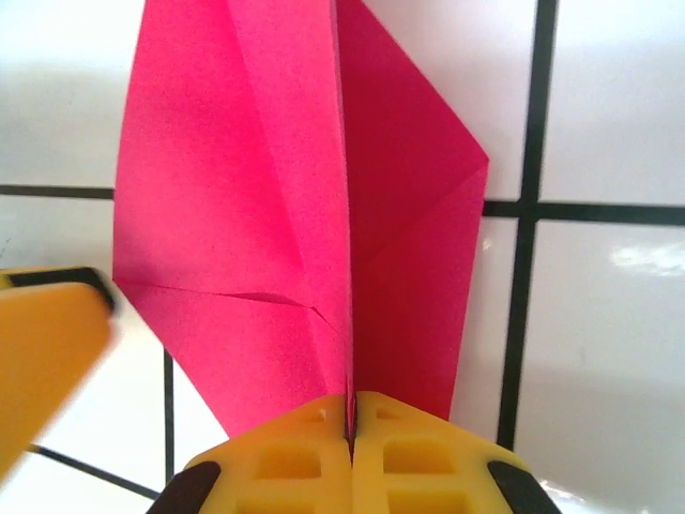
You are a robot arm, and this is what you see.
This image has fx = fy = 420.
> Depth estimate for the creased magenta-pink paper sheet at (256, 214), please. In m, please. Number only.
0.109
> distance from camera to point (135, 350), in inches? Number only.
5.5
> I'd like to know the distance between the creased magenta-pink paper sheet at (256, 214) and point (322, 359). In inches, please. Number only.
1.6
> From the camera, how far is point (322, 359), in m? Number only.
0.109
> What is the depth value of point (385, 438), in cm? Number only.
7.1
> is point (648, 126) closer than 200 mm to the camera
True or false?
True
